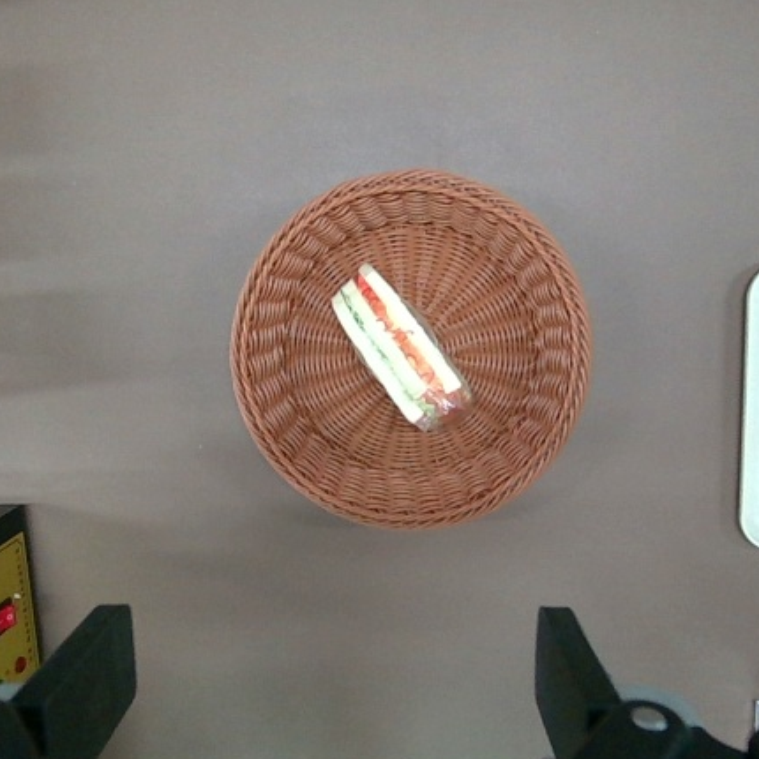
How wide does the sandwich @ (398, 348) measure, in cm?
around 5.3 cm
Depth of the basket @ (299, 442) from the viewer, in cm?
around 59.7 cm
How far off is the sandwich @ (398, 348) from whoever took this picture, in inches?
around 20.3 in
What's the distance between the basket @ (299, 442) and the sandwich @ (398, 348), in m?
around 0.140 m
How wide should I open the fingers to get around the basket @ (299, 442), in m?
around 0.295 m
